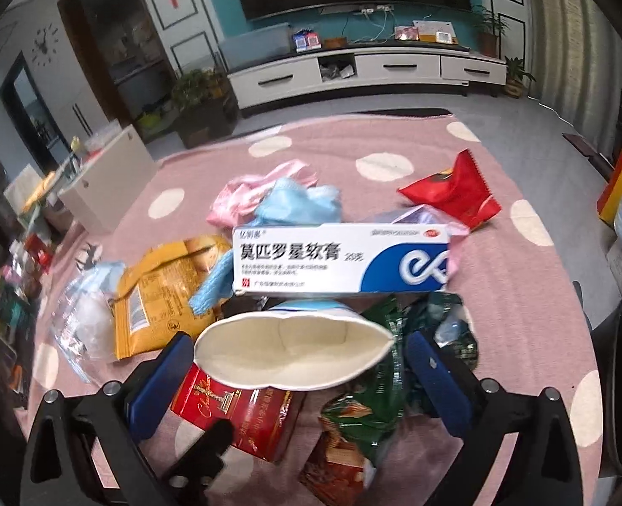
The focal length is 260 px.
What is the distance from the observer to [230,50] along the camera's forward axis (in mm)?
1308

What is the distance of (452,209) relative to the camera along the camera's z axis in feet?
0.665

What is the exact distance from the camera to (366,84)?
144.0cm

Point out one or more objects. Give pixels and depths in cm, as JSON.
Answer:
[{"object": "yellow snack bag", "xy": [159, 297], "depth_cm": 15.5}, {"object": "squashed white paper cup", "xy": [294, 352], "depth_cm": 11.4}, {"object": "white ointment box", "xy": [340, 259], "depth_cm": 14.7}, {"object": "blue mask", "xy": [298, 204], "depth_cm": 18.4}, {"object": "red wrapper", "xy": [450, 196], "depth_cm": 19.8}, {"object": "pink bag", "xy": [260, 187], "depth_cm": 22.4}]

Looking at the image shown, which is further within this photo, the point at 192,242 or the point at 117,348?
the point at 192,242

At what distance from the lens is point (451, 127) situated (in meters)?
0.343

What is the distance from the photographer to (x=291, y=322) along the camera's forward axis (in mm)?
109

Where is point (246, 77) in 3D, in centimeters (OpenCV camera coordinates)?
(-41.5, -116.0, 139.5)

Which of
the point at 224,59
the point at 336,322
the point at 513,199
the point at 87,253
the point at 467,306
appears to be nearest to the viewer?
the point at 336,322

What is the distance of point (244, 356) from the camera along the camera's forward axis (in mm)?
113

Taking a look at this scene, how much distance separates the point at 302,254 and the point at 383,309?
57 millimetres

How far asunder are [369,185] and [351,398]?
0.223 meters

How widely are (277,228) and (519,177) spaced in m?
1.172

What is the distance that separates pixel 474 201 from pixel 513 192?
4.20 inches

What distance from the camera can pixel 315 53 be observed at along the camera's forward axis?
4.211 feet

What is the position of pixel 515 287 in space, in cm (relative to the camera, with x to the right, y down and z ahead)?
(17.7, 2.8, 17.1)

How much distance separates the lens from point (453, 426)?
0.202 feet

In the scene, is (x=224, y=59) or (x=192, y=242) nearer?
(x=192, y=242)
